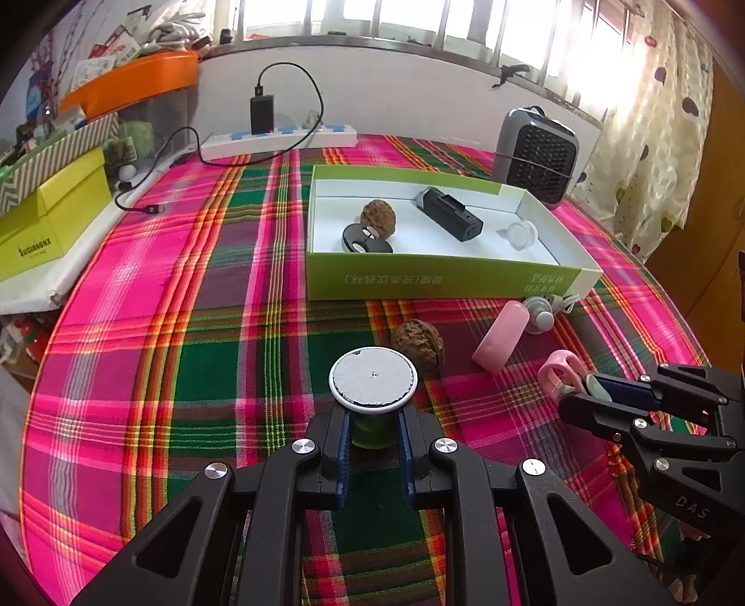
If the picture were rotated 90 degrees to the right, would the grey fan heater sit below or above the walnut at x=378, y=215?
below
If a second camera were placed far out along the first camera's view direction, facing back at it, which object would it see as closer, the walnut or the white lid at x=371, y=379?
the walnut
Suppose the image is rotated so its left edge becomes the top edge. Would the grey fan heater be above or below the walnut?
below
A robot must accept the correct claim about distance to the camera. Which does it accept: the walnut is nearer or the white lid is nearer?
the white lid is nearer
